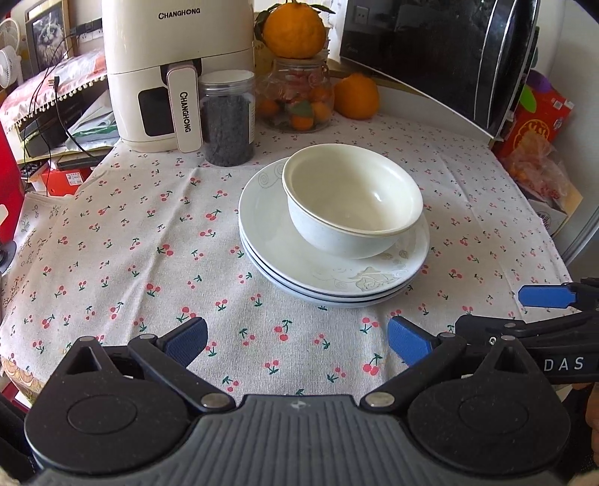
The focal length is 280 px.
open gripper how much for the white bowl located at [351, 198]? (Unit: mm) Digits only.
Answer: 105
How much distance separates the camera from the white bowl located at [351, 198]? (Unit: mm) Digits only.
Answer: 255
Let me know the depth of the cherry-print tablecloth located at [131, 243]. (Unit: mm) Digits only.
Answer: 259
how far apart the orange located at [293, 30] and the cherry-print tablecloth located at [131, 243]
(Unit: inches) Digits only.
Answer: 13.7
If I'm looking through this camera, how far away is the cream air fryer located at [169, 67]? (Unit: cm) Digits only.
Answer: 25.9
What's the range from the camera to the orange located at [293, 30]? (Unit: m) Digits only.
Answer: 0.296
